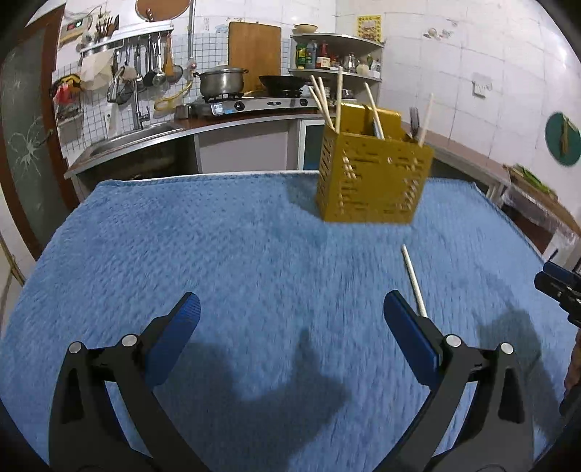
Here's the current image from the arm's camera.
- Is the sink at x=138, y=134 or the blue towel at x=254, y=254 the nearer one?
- the blue towel
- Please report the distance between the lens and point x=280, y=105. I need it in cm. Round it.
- ~109cm
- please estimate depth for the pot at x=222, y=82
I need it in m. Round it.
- ~0.93m
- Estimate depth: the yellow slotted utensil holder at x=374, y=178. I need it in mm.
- ~279mm
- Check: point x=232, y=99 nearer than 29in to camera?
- nope
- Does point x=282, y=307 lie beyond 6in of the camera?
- yep
